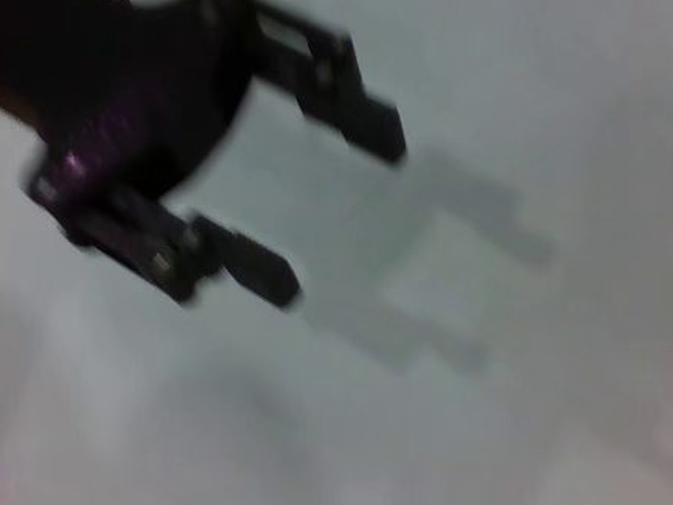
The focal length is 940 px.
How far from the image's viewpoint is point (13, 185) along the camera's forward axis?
514 millimetres

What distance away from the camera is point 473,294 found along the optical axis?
0.398m

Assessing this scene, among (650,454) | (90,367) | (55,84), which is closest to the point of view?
(55,84)

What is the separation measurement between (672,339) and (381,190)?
0.147 m

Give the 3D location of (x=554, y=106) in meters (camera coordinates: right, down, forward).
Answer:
(0.101, -0.068, 0.436)

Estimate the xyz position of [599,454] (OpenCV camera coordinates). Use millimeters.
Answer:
(97, 75, 348)

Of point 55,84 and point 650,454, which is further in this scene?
point 650,454

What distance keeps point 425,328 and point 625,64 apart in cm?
15.8

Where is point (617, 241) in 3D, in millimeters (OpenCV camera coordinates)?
(117, -5, 391)

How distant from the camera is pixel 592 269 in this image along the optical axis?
0.388 metres

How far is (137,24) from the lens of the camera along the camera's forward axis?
26.9 centimetres

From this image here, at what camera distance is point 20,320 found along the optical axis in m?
0.464

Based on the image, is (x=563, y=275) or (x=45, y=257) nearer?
(x=563, y=275)

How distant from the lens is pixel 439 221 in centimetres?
42.2

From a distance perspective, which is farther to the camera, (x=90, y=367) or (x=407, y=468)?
(x=90, y=367)

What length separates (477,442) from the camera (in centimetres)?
36.4

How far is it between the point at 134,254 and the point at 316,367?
16.4 centimetres

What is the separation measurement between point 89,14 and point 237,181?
199 mm

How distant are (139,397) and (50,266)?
9.7cm

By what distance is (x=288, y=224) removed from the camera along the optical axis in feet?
1.462

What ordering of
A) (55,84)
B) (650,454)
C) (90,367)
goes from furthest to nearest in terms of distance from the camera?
(90,367) → (650,454) → (55,84)

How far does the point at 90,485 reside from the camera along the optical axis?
1.330 ft
